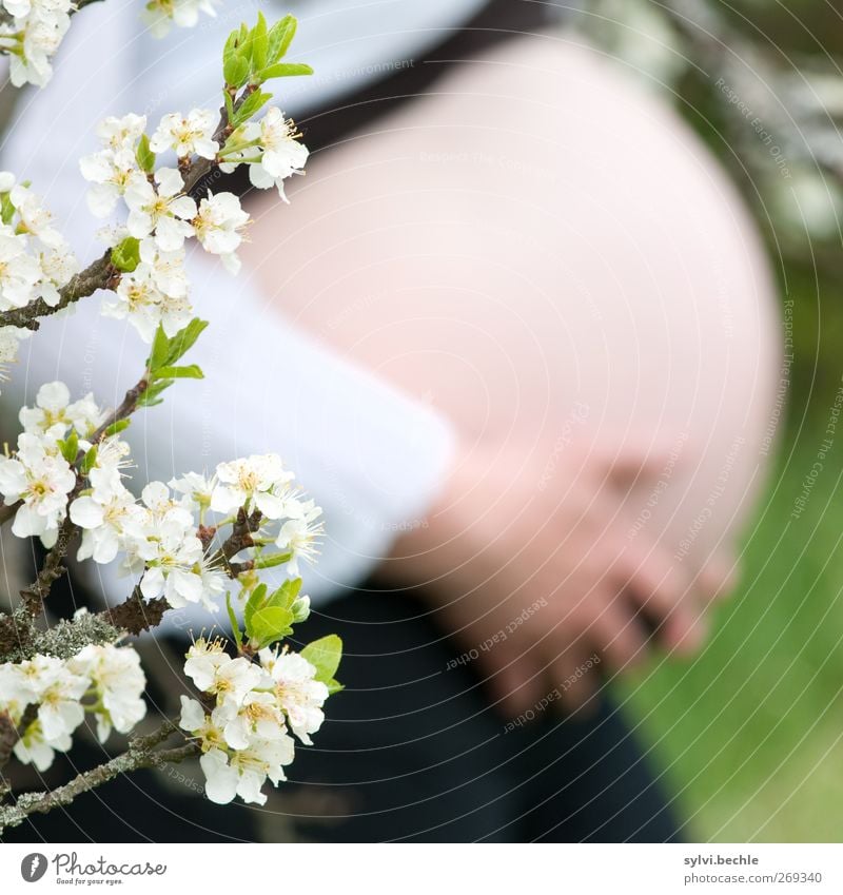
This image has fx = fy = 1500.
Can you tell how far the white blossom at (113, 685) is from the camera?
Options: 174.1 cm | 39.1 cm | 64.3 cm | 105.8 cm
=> 39.1 cm
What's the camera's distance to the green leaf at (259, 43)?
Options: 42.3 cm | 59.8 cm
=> 42.3 cm
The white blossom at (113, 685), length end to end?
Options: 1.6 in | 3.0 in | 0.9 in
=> 0.9 in
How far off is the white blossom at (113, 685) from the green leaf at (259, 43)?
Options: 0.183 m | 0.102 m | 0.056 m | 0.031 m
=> 0.183 m
